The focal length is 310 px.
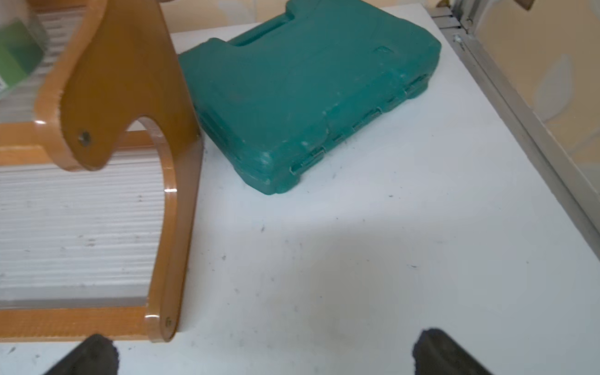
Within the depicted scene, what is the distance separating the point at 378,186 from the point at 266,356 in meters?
0.171

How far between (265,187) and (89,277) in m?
0.169

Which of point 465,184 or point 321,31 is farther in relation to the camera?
point 321,31

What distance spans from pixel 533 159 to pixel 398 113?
14.5 centimetres

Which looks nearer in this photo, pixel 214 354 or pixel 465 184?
pixel 214 354

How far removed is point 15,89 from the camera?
14.6 cm

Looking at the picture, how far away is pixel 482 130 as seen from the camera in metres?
0.353

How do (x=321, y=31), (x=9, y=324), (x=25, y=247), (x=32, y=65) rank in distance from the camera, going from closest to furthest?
1. (x=32, y=65)
2. (x=9, y=324)
3. (x=25, y=247)
4. (x=321, y=31)

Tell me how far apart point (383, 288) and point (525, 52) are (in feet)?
1.085

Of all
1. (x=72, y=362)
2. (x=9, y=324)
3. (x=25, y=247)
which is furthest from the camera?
(x=25, y=247)

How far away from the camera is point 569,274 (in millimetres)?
268

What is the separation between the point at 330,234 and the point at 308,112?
10.3cm

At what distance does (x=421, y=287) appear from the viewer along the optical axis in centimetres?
25.6

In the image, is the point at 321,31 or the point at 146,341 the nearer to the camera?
the point at 146,341

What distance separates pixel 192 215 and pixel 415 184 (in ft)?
0.687

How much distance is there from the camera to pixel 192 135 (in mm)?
276

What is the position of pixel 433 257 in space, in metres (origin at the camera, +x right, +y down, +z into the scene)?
(0.106, 0.052, 0.270)

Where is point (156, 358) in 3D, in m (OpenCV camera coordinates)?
(-0.106, 0.117, 0.218)

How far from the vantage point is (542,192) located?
0.310 m

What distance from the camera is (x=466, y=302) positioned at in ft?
0.826

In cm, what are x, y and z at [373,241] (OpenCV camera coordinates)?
(6.0, 4.2, 27.5)

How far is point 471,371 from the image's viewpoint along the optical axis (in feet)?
0.269

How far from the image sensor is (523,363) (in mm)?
232
